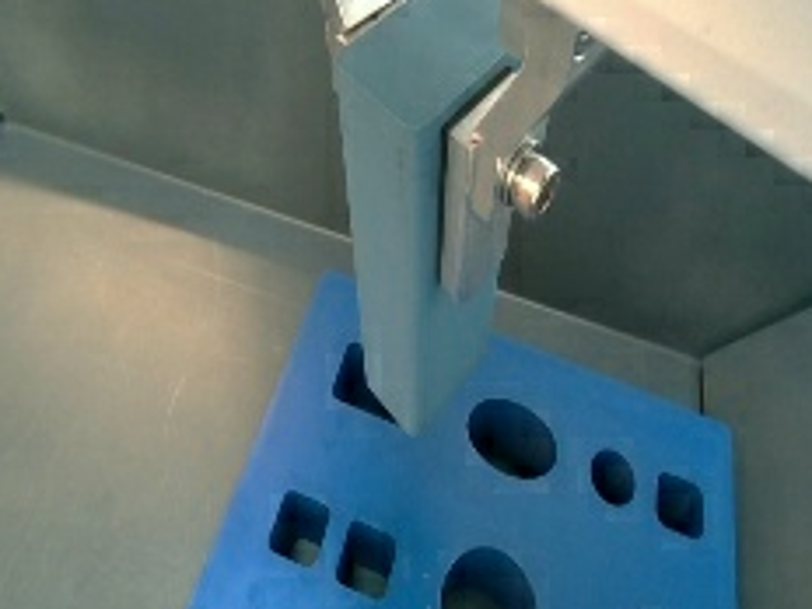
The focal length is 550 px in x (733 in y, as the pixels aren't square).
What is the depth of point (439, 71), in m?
0.117
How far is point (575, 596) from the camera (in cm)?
24.3
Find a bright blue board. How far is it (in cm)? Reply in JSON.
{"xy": [628, 575], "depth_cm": 24.8}
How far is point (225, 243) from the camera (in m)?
0.385
